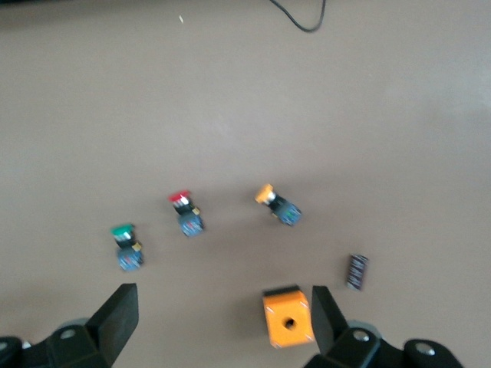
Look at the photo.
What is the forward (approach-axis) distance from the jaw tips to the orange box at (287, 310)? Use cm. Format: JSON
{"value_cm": 33.3}

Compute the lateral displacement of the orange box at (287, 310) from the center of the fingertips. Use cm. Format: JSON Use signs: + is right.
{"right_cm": 8.4}

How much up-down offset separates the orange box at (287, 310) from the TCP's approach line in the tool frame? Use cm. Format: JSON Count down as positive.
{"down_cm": 20.0}

